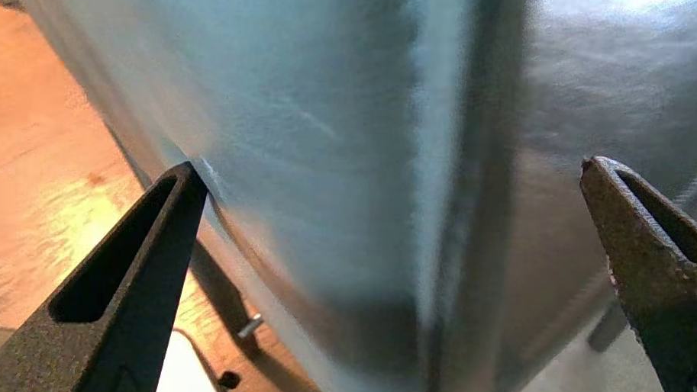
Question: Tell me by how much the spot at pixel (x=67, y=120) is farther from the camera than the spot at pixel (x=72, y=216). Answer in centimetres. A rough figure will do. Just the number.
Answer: 19

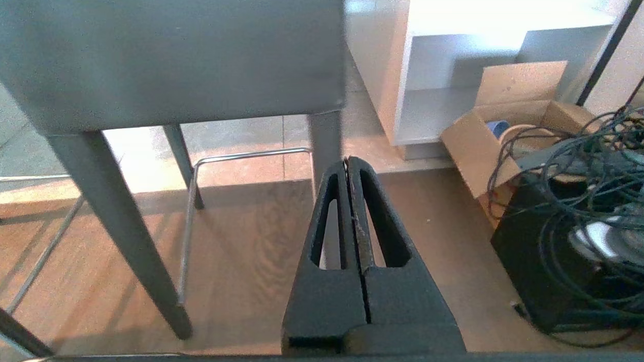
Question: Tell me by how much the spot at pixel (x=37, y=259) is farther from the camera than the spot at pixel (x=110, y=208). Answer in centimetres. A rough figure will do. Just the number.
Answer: 41

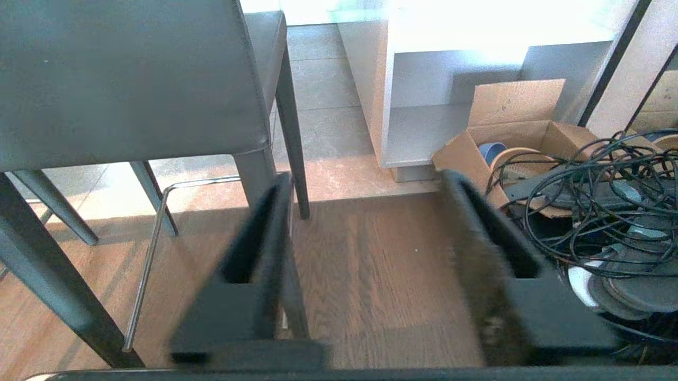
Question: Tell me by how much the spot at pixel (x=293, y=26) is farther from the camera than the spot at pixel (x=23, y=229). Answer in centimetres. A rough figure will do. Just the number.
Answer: 185

